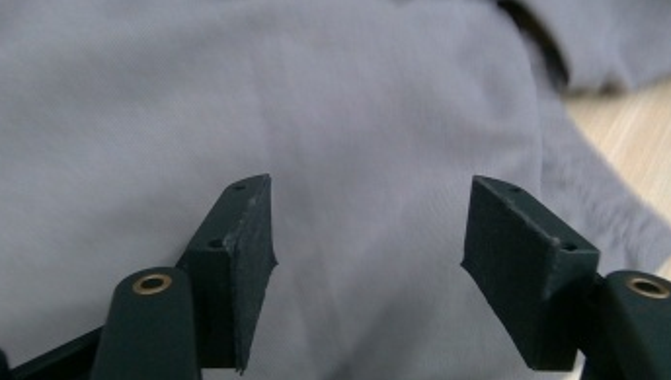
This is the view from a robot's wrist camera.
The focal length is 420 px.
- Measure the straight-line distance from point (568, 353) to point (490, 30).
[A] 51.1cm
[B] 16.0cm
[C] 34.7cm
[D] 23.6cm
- [B]
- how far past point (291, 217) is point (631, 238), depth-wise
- 2.5cm.
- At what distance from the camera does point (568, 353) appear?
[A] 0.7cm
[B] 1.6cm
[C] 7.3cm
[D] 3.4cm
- [C]
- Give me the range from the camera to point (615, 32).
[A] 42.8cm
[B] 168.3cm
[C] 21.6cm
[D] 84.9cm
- [C]
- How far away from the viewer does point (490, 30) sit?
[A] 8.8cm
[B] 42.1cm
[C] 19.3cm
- [C]
